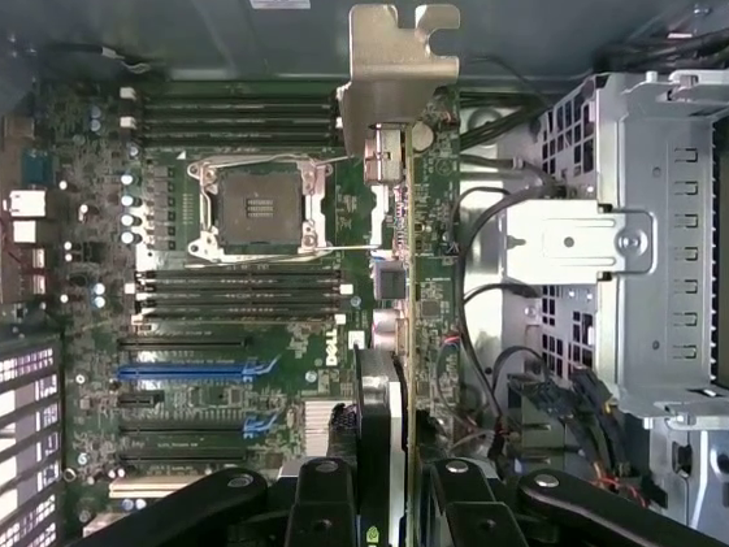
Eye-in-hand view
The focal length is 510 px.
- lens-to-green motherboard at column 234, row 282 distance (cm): 36.4
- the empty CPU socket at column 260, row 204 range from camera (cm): 36.3
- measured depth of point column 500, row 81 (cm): 36.4
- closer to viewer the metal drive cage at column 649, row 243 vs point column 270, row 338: metal drive cage at column 649, row 243
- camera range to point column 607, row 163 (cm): 29.3
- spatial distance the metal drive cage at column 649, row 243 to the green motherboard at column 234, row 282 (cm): 26.6
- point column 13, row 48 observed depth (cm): 29.5
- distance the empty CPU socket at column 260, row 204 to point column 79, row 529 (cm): 26.9
